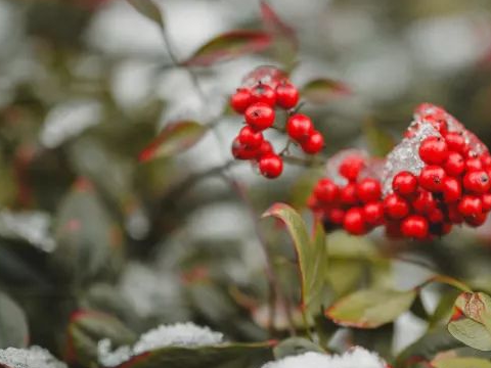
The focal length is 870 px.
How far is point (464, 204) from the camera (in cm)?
23.4
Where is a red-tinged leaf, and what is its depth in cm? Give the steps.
Location: (230, 46)
Edge pixels: (185, 60), (269, 35)
Span in the image = sqrt((269 - 185)**2 + (60 - 35)**2) = 88 px
Actual span ~ 2.8 cm
Depth = focal length * actual span / span in the image = 870 * 2.8 / 88 = 27.7 cm
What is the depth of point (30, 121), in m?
0.362
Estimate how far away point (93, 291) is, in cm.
28.6
